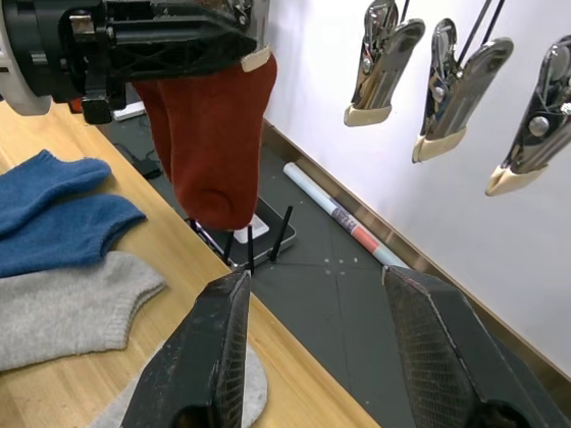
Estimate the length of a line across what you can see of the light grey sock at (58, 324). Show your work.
True size ≈ 7.1 cm
Opposite edges: (48, 271), (65, 355)
Size in pixels = √((65 - 48)² + (355 - 271)²) = 86 px
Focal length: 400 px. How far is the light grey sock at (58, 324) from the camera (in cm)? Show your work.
Depth = focal length · true size / size in pixels = 400 · 7.1 / 86 = 33.0 cm
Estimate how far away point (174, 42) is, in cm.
18.7
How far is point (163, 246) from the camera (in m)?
0.386
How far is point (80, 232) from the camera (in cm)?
35.8
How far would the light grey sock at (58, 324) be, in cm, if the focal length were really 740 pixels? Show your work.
Depth = focal length · true size / size in pixels = 740 · 7.1 / 86 = 61.1 cm
